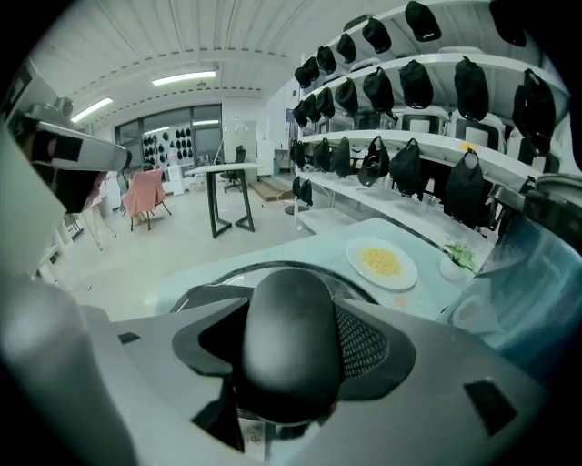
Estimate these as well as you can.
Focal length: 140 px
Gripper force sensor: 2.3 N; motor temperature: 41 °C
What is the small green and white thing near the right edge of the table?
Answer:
It looks like a small green plant in a white pot.
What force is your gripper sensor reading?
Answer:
My gripper force sensor reads 2.3 N.
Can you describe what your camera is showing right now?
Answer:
I see a bright indoor workspace through a fisheye lens, with my gripper in front, a pale table below it, and long white shelves lined with dark bags on the right.
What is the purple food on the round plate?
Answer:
The food on the plate is yellow, not purple, and looks like a pile of small pieces.
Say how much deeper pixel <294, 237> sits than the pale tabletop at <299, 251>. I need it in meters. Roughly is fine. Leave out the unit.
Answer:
1.3
